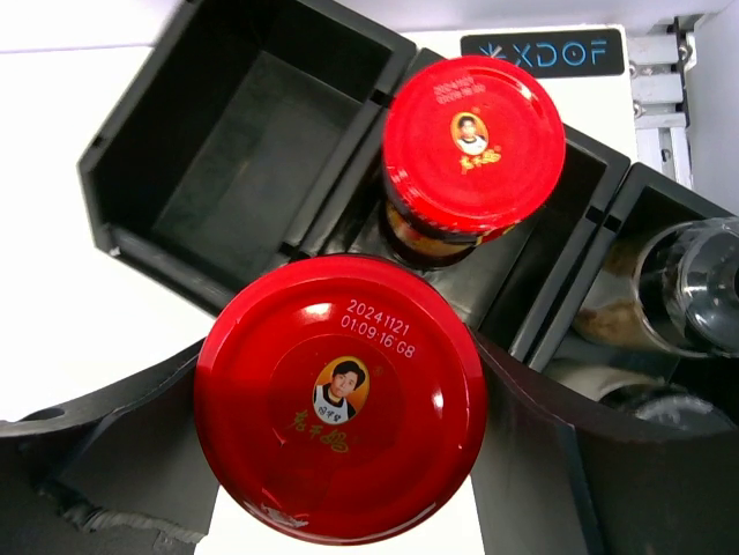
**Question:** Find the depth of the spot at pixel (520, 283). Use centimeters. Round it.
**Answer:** roughly 28 centimeters

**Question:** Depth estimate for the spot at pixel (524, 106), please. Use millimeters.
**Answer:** roughly 161 millimeters

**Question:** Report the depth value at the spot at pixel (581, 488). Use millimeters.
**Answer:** roughly 58 millimeters

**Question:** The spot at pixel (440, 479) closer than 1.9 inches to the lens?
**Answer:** no

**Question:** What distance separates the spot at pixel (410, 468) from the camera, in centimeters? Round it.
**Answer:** roughly 10 centimeters

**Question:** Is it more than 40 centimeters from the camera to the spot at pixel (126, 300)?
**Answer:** no

